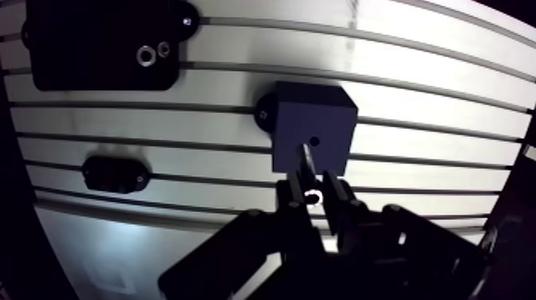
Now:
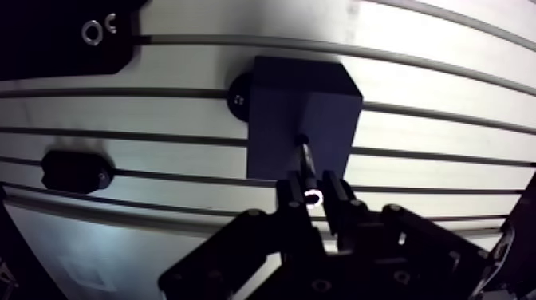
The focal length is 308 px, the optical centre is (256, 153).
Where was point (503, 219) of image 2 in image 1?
[485, 218]
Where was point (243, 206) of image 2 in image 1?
[261, 206]
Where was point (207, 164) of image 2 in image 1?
[233, 169]
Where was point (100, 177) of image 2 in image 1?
[138, 180]
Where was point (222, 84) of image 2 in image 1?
[250, 102]
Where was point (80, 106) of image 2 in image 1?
[126, 117]
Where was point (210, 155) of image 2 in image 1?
[236, 161]
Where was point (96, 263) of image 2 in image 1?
[120, 265]
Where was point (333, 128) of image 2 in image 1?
[336, 133]
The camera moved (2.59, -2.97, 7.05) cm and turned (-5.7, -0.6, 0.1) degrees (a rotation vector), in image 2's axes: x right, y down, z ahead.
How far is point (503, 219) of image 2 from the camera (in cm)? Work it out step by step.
Same point in image 1: (485, 218)
Lens distortion: too large to triangulate
Depth ≈ 35.7 cm
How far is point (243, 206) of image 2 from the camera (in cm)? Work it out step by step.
Same point in image 1: (261, 206)
Lens distortion: small
Corrected for the turn = (261, 206) rotated by (5.7, 0.6, -0.1) degrees = (264, 175)
Disparity in y = 175 - 206 = -31 px
Pixels from centre = 175 - 153 = 22 px
Depth = (focal length × move down - pixels from centre × move ahead) / disparity = (308 × (-2.97) - 22 × 7.05) / (-31) = (-914.76 - 155.1) / (-31) = -1069.86 / (-31) = 34.5 cm
